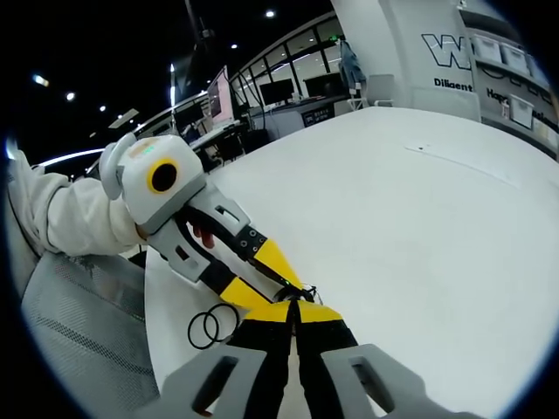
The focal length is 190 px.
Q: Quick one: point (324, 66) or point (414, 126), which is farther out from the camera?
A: point (324, 66)
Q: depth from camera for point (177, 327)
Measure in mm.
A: about 155 millimeters
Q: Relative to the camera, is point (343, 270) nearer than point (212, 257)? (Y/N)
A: N
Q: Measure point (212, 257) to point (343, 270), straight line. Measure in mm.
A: about 120 millimeters
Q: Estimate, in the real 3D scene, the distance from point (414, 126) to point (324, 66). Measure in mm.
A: about 3185 millimeters
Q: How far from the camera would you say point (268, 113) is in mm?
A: about 2174 millimeters
